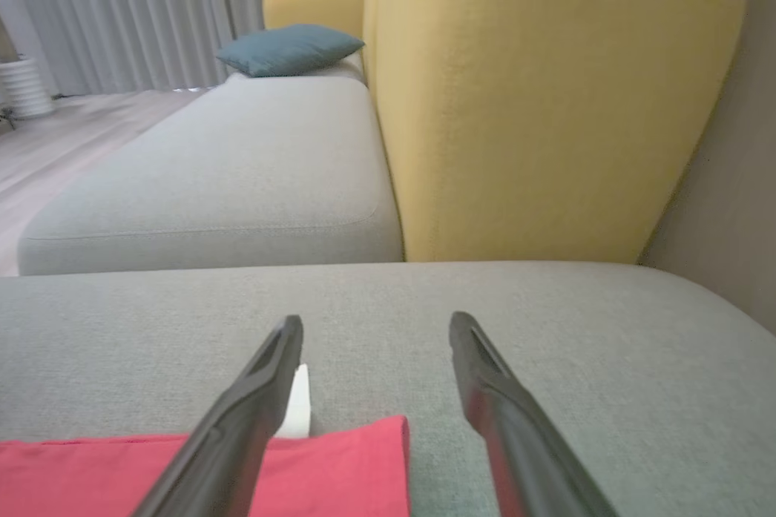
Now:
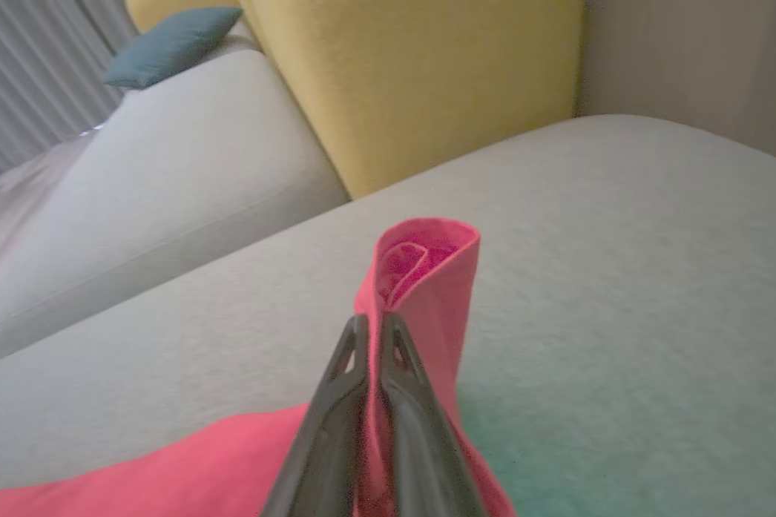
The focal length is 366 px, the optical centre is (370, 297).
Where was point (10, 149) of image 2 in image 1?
[107, 77]
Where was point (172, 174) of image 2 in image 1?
[253, 168]
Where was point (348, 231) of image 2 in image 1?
[404, 294]
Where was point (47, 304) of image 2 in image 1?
[91, 240]
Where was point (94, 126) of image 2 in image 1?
[189, 87]
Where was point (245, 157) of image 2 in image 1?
[324, 179]
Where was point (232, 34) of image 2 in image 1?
[347, 61]
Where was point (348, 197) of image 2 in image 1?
[403, 256]
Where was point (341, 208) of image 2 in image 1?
[397, 265]
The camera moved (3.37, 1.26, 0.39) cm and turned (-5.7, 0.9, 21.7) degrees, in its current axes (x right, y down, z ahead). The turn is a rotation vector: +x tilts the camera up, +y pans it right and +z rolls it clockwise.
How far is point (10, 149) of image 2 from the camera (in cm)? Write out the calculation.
Same point in image 1: (107, 77)
Lens distortion: too large to triangulate
Depth by eye ≈ 284.6 cm
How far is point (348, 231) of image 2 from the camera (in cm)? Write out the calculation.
Same point in image 1: (404, 294)
Lens distortion: small
Corrected for the turn = (404, 294) rotated by (5.7, -0.9, -21.7) degrees = (388, 247)
Shift in x = 388 − 348 = 40 px
Pixels from centre = 388 − 370 = 18 px
Depth = (focal length × move right − pixels from centre × move ahead) ÷ shift = (366 × 3.37 − 18 × 0.39) ÷ 40 = (1233.42 − 7.02) ÷ 40 = 1226.4 ÷ 40 = 30.7 cm
